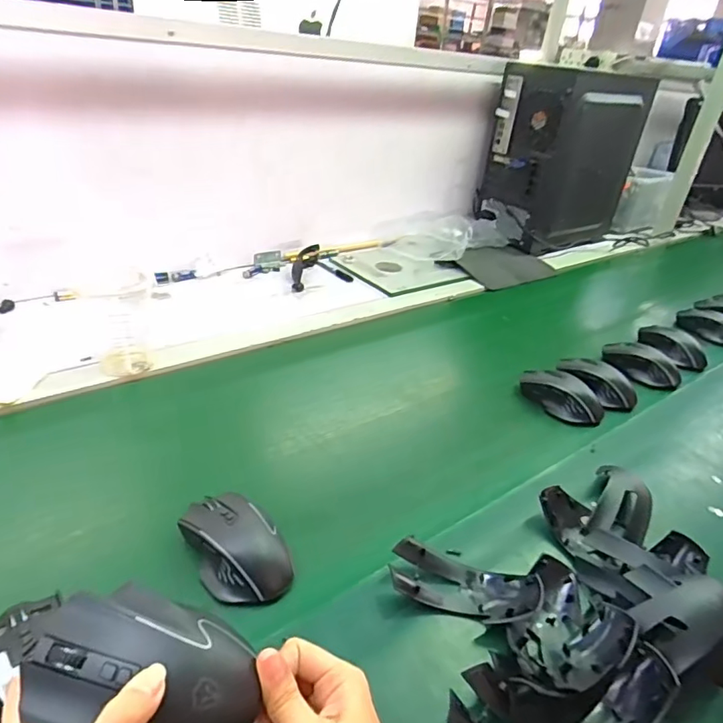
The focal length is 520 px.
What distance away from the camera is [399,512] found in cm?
53.9

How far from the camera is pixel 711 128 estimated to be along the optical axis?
4.200 ft

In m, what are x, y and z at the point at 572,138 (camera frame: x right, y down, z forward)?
(0.450, -0.475, 1.102)

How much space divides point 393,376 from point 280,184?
48.6cm

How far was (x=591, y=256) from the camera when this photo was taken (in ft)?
4.375

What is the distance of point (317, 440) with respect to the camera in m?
0.613

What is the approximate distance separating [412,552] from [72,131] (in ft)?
2.616

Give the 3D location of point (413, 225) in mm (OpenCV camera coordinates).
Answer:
(120, -313, 1197)

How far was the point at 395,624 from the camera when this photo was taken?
41.8cm

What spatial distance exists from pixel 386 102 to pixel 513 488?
80.7cm

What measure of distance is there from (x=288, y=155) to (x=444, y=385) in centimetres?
54.6

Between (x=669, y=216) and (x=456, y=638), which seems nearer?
(x=456, y=638)

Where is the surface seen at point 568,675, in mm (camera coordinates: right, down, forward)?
(150, 227, 374)

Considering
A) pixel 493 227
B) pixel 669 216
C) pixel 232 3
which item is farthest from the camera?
pixel 669 216

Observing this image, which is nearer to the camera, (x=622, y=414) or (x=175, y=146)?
(x=622, y=414)

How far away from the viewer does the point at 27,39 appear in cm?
72.7

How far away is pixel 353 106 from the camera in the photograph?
98.8cm

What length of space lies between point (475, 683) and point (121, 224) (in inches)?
33.35

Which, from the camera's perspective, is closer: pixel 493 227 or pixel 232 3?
pixel 232 3

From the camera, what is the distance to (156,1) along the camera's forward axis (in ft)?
2.982

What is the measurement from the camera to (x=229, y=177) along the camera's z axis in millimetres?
930

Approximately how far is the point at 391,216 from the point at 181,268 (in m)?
0.488

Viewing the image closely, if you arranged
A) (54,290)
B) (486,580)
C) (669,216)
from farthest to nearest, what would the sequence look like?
(669,216) → (54,290) → (486,580)
